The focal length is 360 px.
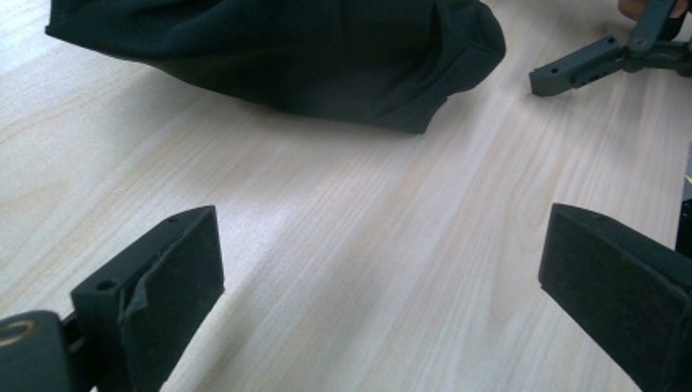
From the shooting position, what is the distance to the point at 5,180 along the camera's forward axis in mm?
126

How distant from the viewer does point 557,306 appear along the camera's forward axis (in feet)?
0.510

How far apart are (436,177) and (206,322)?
0.379 feet

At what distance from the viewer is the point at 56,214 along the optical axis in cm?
12.5

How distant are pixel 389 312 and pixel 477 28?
129 millimetres

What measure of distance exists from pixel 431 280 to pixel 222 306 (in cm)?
8.2

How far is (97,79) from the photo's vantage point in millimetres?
150

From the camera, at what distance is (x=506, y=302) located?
0.494 ft

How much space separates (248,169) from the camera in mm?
149

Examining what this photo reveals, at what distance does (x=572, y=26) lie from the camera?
250mm

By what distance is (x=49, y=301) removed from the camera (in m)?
0.114

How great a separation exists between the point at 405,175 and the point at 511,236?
0.188ft

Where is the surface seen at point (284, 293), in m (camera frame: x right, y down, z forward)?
(-0.023, 0.036, 0.132)

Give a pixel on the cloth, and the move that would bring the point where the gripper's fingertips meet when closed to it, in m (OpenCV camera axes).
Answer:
[278,49], offset (-0.031, -0.053, -0.003)

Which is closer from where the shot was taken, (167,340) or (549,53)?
(167,340)

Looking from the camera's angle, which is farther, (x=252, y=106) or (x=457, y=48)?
(x=252, y=106)

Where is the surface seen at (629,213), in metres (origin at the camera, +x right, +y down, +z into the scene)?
(0.152, 0.009, 0.188)

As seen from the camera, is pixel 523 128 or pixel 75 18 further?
pixel 523 128
